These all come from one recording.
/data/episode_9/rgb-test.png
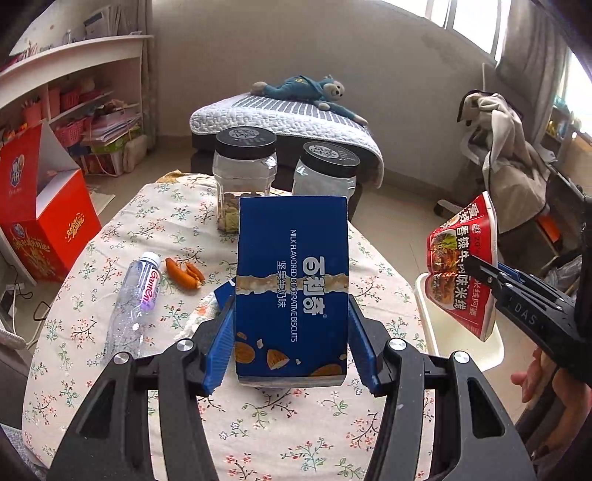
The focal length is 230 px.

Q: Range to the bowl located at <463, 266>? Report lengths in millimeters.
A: 177 millimetres.
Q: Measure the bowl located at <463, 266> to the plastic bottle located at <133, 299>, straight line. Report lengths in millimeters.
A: 360 millimetres.
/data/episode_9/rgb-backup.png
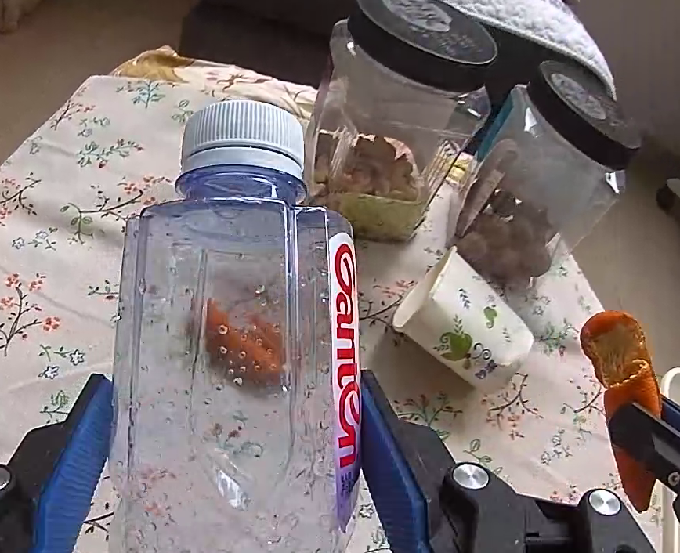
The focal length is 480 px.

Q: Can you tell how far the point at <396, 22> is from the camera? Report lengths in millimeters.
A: 247 millimetres.
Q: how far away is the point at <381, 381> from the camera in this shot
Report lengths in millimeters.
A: 306 millimetres.
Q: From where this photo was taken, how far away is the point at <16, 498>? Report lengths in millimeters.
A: 61 millimetres.
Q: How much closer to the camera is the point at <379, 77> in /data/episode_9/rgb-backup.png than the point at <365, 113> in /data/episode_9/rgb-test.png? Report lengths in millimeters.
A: 749 millimetres.
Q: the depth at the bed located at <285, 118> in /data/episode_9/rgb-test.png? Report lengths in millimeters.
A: 564 millimetres.
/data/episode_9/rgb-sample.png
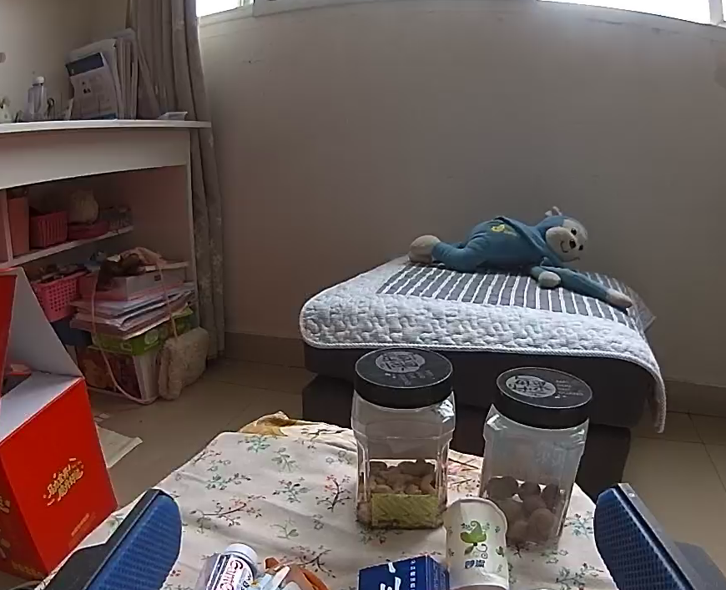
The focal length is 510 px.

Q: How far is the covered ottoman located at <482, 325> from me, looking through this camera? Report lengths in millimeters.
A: 750 millimetres.
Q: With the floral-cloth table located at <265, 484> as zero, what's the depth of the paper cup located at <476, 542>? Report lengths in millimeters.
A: -177 millimetres.
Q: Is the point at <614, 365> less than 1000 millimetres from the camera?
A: Yes.
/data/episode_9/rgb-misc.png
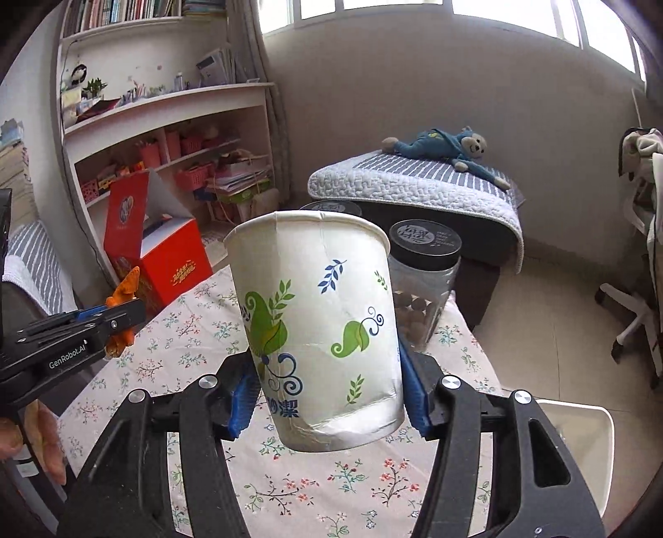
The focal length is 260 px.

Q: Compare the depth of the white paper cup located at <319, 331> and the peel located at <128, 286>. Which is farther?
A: The peel.
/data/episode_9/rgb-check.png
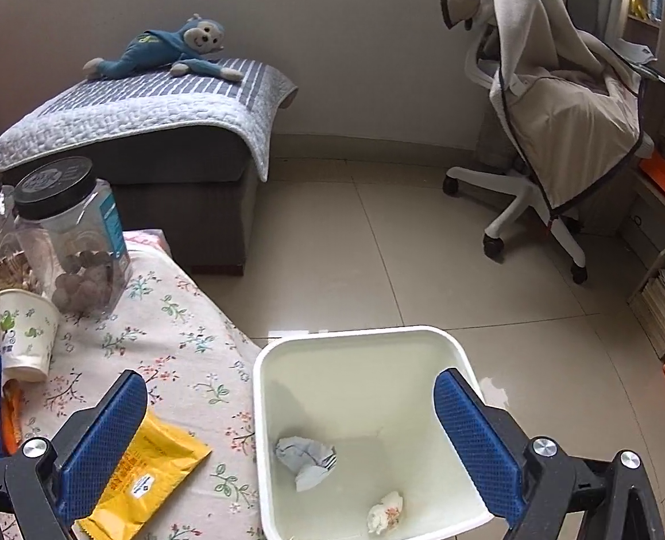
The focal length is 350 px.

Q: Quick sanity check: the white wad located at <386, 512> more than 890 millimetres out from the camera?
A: No.
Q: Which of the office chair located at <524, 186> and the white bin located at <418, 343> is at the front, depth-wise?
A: The white bin.
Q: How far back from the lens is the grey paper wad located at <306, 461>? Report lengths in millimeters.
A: 462 millimetres.
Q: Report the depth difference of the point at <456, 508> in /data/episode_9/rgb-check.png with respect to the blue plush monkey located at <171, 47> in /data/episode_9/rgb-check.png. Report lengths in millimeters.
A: -354 millimetres.
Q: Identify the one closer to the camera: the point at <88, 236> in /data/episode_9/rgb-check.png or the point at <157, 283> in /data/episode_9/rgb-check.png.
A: The point at <88, 236> in /data/episode_9/rgb-check.png.
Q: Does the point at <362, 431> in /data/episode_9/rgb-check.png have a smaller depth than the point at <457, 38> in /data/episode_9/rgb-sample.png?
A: Yes.
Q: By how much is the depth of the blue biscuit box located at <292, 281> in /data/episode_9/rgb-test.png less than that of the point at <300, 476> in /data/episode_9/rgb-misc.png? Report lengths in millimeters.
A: 105 millimetres.
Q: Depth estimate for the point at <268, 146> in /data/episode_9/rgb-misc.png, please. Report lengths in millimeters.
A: 1228 millimetres.
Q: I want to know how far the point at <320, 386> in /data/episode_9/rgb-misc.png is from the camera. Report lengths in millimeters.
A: 76 millimetres.
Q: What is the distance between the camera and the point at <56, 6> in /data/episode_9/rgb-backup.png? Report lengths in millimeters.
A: 897 millimetres.
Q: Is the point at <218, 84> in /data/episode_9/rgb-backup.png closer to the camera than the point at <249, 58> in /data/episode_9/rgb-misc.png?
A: Yes.
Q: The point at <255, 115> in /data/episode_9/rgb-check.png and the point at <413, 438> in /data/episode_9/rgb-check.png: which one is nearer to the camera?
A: The point at <413, 438> in /data/episode_9/rgb-check.png.
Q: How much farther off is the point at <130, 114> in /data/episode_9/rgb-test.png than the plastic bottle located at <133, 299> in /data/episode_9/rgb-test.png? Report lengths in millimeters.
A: 602 millimetres.
